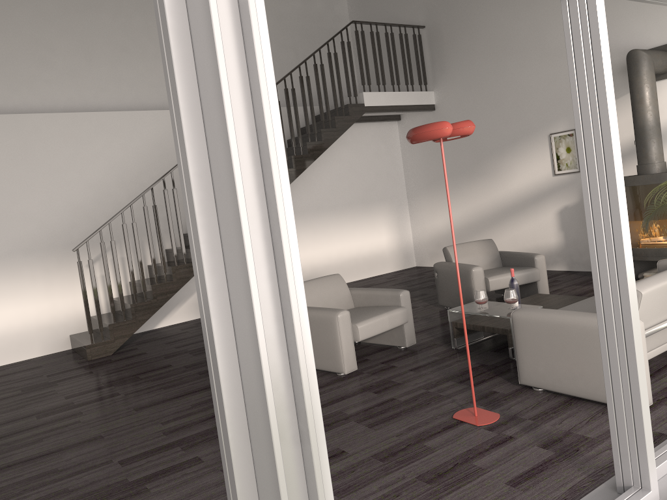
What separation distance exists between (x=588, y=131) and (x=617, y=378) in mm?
1035

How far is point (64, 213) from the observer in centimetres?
735

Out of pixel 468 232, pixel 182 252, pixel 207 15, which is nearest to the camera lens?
pixel 207 15

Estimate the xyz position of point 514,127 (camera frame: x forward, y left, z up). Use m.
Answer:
(8.47, -2.65, 1.47)

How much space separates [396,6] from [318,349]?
7355mm

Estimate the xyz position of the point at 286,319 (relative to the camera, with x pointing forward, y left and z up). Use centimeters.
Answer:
(142, 12, -23)

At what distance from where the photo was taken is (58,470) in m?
3.59

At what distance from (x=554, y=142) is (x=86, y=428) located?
6650mm

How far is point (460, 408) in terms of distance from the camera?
3.69m

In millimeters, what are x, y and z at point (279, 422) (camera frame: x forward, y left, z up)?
(1412, 133, -478)

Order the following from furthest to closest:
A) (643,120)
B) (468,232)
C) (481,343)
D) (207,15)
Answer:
(468,232)
(643,120)
(481,343)
(207,15)

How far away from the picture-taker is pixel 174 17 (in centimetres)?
138

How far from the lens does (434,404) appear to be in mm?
3820

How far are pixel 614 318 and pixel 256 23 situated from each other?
1.90 metres

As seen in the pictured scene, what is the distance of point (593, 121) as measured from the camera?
7.69ft

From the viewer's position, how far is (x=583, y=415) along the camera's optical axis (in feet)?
11.0

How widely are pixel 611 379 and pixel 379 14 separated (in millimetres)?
9280

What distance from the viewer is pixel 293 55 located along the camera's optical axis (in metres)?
10.5

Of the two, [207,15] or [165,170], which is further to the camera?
[165,170]

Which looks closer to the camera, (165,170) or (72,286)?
(72,286)

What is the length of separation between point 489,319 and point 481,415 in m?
1.48

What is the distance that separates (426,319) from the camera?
6297 millimetres
